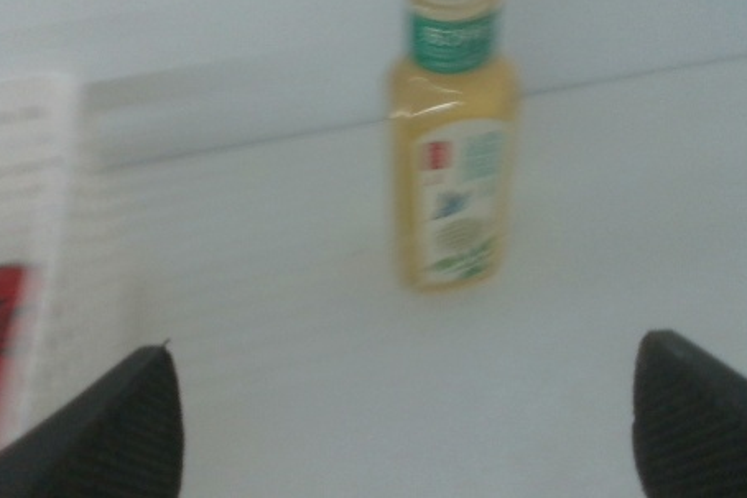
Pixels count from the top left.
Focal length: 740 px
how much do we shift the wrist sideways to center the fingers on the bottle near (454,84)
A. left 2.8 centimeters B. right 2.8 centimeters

B

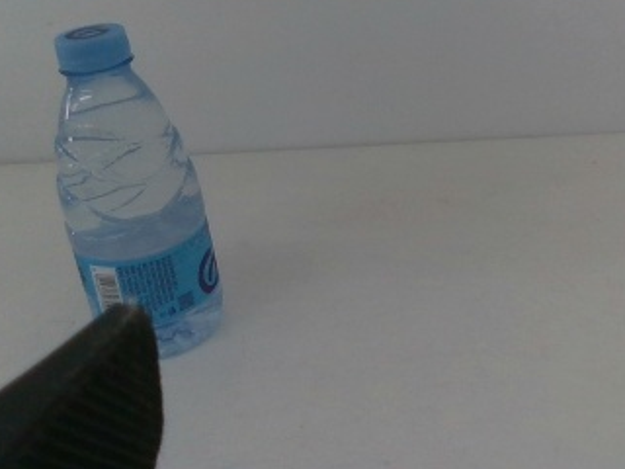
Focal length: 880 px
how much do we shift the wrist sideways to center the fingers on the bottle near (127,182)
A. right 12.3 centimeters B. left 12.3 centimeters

B

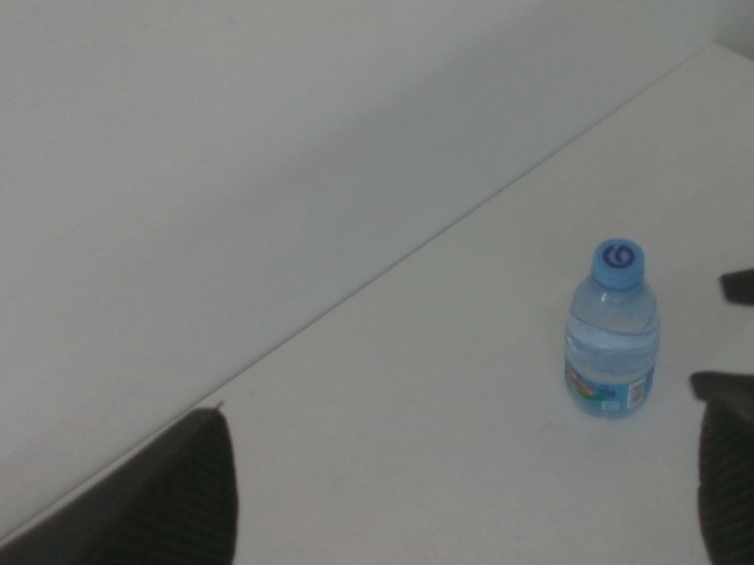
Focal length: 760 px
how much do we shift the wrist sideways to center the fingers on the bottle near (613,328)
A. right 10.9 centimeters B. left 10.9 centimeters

A

